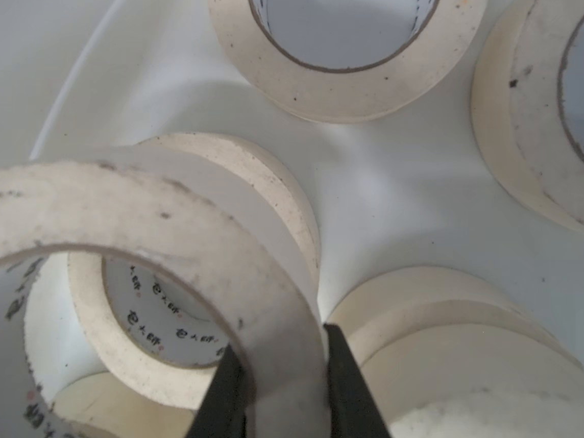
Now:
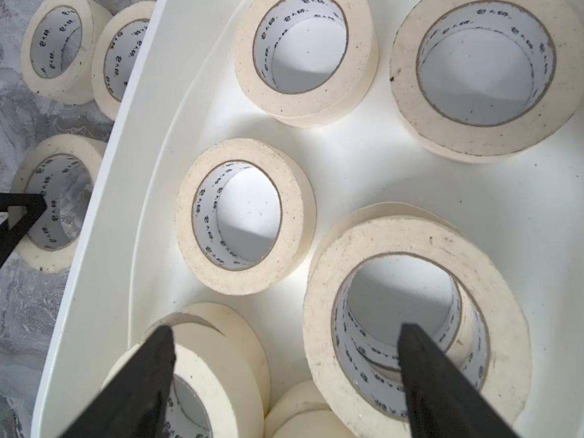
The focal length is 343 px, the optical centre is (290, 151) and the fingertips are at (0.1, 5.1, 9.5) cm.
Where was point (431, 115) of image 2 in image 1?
[571, 163]
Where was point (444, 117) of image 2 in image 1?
out of view
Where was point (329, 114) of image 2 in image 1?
[376, 117]
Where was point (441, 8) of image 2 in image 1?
out of view
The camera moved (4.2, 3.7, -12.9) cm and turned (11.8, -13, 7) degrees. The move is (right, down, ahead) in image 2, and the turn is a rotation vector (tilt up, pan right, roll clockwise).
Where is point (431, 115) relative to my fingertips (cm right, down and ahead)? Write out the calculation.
Match in image 1: (571, 163)
Lens distortion: small
Corrected for the turn = (571, 163) rotated by (-11.8, 13, -7) degrees = (747, 198)
Parallax in x = 747 - 431 = 316 px
Pixels from centre = 747 - 290 = 457 px
Depth = (focal length * move right - pixels from centre * move ahead) / parallax = (343 * 4.2 - 457 * (-12.9)) / 316 = (1440.6 - (-5895.3)) / 316 = 7335.9 / 316 = 23.2 cm
Right of the camera = (x - centre x) * depth / focal length = (431 - 290) * 23.2 / 343 = 9.5 cm
Down from the camera = (y - centre y) * depth / focal length = (115 - 151) * 23.2 / 343 = -2.4 cm
Offset = (right, down, depth) - fingertips = (9.5, -2.4, 23.2) - (0.1, 5.1, 9.5) = (9.4, -7.5, 13.7) cm
Is that point where the fingertips would close? no
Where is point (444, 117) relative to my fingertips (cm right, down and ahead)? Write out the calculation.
Match in image 1: out of view, so can't triangulate
Estimated depth ≈ 23.0 cm
Right of the camera ≈ 10.4 cm
Down from the camera ≈ -2.1 cm
Offset = (right, down, depth) - fingertips = (10.4, -2.1, 23.0) - (0.1, 5.1, 9.5) = (10.3, -7.2, 13.5) cm
Is that point where the fingertips would close? no
